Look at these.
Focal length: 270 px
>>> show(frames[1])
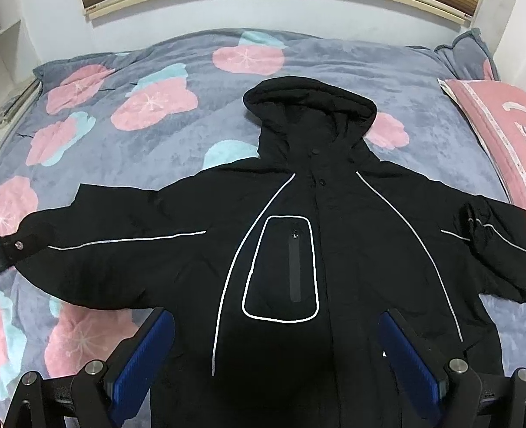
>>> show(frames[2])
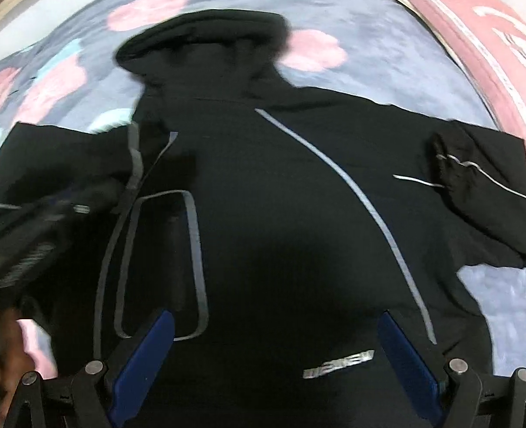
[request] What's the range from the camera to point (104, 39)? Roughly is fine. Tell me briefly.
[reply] About 45 cm.
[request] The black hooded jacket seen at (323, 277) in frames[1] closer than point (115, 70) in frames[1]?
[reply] Yes.
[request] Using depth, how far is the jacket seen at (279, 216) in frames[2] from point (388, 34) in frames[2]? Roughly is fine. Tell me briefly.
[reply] 47 cm
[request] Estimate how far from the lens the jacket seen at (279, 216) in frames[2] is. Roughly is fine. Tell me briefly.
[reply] It's about 30 cm away.
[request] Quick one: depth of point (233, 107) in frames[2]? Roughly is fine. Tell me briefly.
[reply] I'd say 35 cm.
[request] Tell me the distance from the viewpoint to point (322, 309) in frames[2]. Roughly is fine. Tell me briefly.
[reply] Close to 27 cm.
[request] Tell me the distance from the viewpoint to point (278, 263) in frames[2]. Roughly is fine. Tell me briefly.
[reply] I'd say 29 cm.
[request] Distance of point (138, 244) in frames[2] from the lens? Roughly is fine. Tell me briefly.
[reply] The depth is 30 cm.
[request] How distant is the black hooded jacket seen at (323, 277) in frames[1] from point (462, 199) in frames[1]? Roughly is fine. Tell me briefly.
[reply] About 37 cm apart.
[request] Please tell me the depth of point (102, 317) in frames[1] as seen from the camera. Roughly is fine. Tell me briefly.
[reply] Depth: 36 cm.
